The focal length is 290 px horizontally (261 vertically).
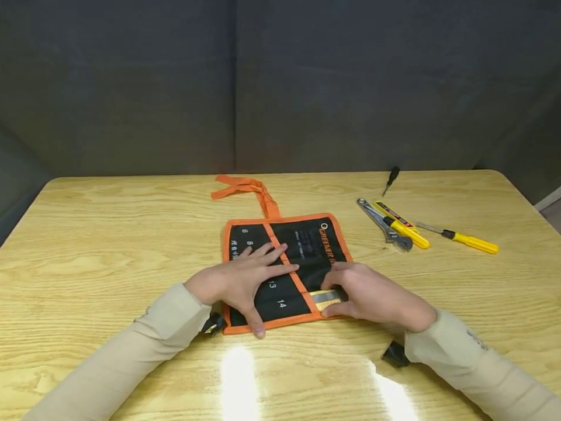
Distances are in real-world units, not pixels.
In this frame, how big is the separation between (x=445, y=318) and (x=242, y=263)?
0.801ft

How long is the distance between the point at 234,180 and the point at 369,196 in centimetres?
28.0

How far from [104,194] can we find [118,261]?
0.617ft

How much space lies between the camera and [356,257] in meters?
0.479

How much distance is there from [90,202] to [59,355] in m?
0.308

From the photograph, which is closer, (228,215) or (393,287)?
(393,287)

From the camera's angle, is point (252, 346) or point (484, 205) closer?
point (252, 346)

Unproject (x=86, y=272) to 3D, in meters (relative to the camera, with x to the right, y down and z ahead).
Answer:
(-0.308, 0.110, 0.456)

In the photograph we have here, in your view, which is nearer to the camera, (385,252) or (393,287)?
(393,287)

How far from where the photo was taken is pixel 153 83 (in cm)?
42.3

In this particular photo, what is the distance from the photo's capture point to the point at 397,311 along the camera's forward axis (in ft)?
1.057

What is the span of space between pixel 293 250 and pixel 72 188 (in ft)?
1.565

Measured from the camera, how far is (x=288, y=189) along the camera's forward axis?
1.938ft

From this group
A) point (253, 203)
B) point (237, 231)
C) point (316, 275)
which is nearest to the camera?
point (316, 275)

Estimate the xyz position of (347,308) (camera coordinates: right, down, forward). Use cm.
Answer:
(8.7, 14.1, 37.1)

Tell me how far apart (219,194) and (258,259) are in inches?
8.41

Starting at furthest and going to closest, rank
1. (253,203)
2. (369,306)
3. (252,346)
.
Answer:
(253,203) > (252,346) > (369,306)

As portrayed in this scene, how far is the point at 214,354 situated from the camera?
378 millimetres

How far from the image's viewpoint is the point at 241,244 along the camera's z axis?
48.9 centimetres

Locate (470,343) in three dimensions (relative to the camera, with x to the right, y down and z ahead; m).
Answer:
(0.200, 0.155, 0.301)

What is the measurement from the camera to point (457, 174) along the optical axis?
640 mm

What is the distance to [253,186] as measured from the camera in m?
0.584

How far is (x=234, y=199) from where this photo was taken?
566 millimetres
